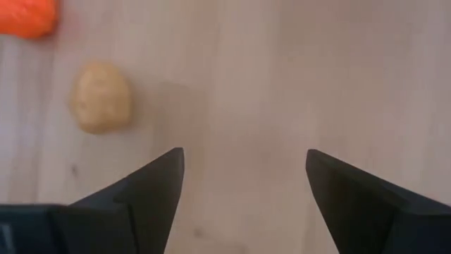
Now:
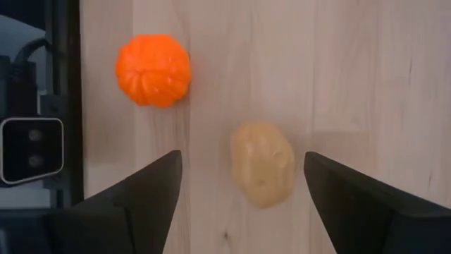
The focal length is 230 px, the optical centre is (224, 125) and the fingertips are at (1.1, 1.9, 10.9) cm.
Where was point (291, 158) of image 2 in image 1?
[124, 93]
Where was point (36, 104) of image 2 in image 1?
out of view
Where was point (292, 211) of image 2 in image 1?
[132, 144]
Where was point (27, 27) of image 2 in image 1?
out of view
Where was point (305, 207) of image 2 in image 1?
[146, 144]
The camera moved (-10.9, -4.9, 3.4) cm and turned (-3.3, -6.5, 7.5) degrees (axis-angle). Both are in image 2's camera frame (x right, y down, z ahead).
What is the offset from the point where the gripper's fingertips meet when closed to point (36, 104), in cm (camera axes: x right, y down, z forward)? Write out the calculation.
Same point in image 1: out of view, so can't triangulate
Depth ≈ 16.5 cm
Right of the camera ≈ -13.7 cm
Down from the camera ≈ -1.5 cm
Offset = (right, down, depth) − fingertips = (-13.7, -1.5, 16.5) − (1.1, 1.9, 10.9) = (-14.8, -3.4, 5.6) cm
Would closing now pinch that exact spot? no
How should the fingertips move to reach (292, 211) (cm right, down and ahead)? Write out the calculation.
Same point in image 1: (132, 144)
Lens distortion: small
With the camera's turn undone = (132, 144) rotated by (3.3, 6.5, -7.5) degrees = (164, 140)
Shift in x = 164 − 292 = -128 px
Pixels from centre = 164 − 224 = -60 px
Depth = (focal length × move right − pixels from centre × move ahead) ÷ shift = (230 × (-10.9) − (-60) × 3.4) ÷ (-128) = (-2507 − (-204)) ÷ (-128) = -2303 ÷ (-128) = 18.0 cm
Right of the camera = (x − centre x) × depth ÷ focal length = (292 − 224) × 18.0 ÷ 230 = 5.3 cm
Down from the camera = (y − centre y) × depth ÷ focal length = (211 − 125) × 18.0 ÷ 230 = 6.7 cm
Offset = (right, down, depth) − fingertips = (5.3, 6.7, 18.0) − (1.1, 1.9, 10.9) = (4.2, 4.8, 7.1) cm
Would closing now pinch that exact spot? no
